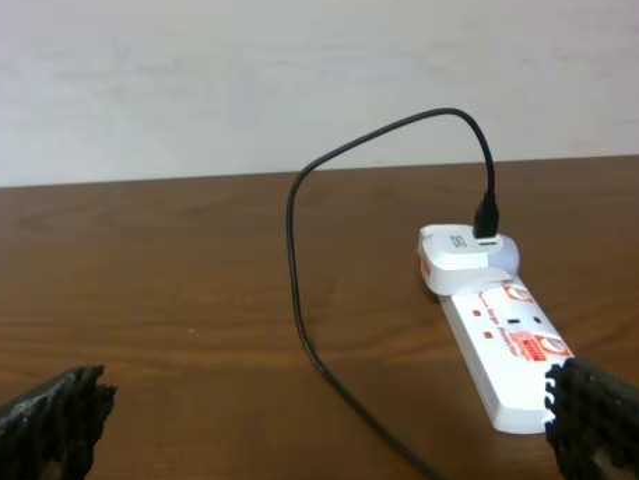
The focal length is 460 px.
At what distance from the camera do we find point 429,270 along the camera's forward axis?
343mm

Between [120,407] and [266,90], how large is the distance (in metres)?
0.399

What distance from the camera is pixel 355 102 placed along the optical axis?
56.8 centimetres

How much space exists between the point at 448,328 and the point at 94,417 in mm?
285

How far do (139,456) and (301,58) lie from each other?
0.448m

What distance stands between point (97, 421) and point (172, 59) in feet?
1.713

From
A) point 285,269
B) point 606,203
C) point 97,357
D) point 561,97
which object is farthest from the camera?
point 561,97

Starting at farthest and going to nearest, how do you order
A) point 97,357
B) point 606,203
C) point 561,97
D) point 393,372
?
point 561,97, point 606,203, point 97,357, point 393,372

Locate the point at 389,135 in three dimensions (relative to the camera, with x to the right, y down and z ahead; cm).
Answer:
(9.1, -13.6, 59.1)

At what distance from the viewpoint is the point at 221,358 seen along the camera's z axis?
32.8 centimetres

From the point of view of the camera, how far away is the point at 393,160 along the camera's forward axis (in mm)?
610

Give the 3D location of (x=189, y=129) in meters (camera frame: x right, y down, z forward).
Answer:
(-0.166, -0.141, 0.579)

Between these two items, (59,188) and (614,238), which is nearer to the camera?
(614,238)

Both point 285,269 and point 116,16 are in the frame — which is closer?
point 285,269

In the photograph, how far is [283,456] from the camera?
0.259m

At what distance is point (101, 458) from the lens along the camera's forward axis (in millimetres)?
266

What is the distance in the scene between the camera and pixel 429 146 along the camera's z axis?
0.601 meters

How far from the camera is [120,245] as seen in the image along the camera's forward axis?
475 millimetres

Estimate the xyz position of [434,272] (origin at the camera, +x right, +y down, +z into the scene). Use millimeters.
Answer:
(86, 24, 340)

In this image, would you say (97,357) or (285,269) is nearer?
(97,357)

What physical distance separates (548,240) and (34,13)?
60.6 cm

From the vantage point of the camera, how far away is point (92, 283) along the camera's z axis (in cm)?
41.9

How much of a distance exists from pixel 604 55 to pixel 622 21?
0.125 ft
